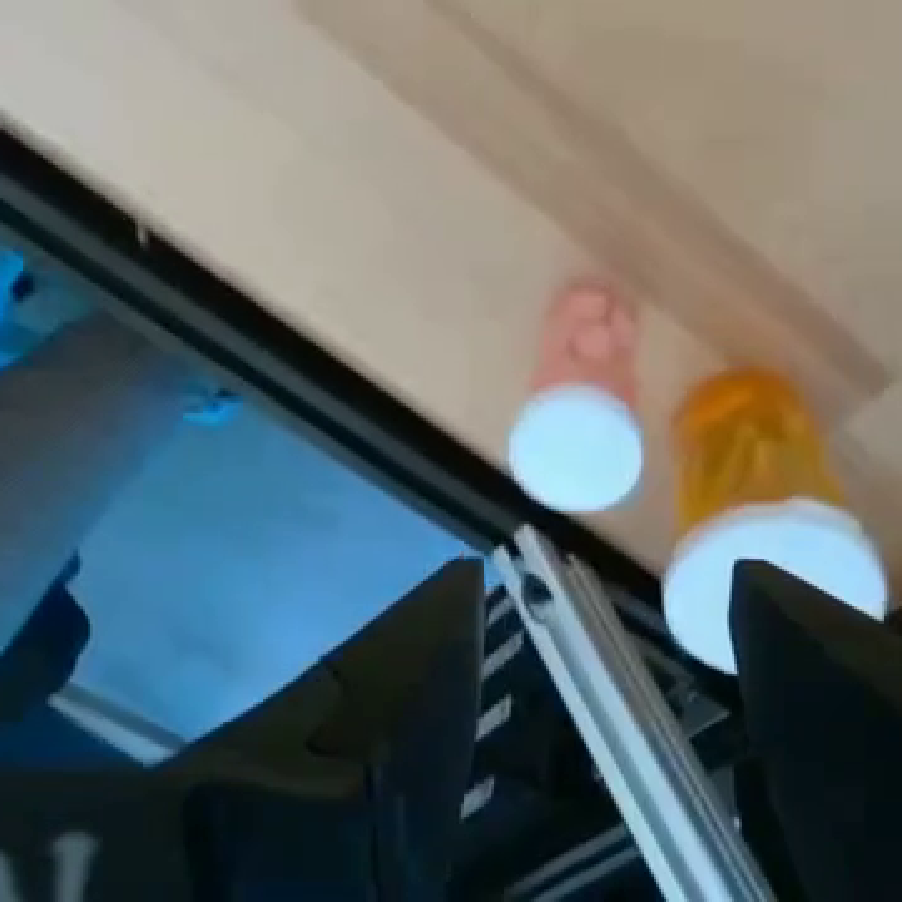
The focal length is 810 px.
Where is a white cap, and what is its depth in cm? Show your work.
Location: (575, 434)
Opposite edges: (509, 448), (640, 448)
Span in the image = 640 - 509 = 131 px
Actual span ~ 2.5 cm
Depth = focal length * actual span / span in the image = 810 * 2.5 / 131 = 15.5 cm
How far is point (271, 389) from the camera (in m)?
0.230
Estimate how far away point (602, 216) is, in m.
0.193
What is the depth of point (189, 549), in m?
1.397
